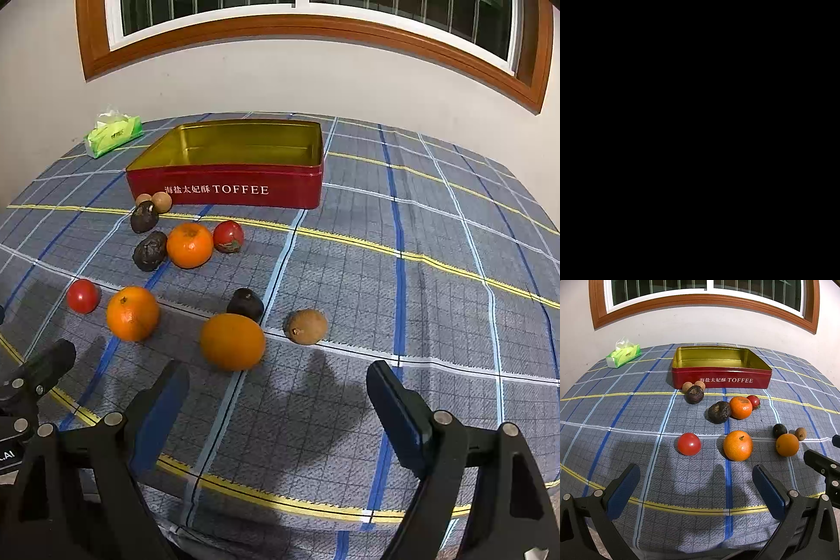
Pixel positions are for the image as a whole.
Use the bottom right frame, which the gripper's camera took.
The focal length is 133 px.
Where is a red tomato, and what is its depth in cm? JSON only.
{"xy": [689, 444], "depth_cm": 16.5}
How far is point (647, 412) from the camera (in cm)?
23.9
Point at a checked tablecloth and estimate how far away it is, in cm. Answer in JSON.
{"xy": [609, 413], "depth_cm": 24.3}
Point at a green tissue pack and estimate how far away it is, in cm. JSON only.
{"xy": [623, 355], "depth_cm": 40.6}
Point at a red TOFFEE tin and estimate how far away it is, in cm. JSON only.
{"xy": [722, 380], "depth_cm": 27.2}
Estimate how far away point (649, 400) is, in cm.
26.3
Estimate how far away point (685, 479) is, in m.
0.159
